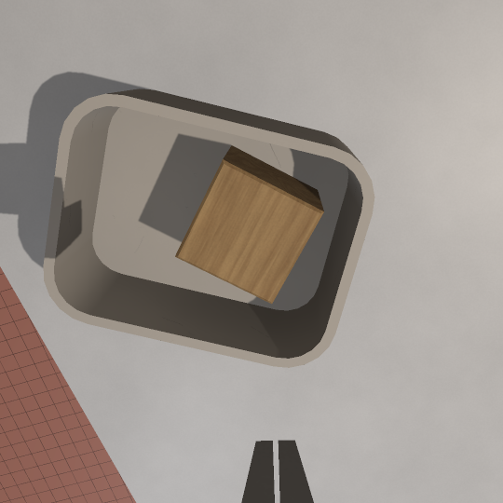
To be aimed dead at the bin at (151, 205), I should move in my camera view up.
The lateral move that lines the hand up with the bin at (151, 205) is 2.2 inches to the left.
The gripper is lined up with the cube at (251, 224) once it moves 0.3 inches to the left and 0.6 inches up.
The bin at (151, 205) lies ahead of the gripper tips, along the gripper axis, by 6.6 inches.
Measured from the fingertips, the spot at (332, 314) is 4.8 inches away.
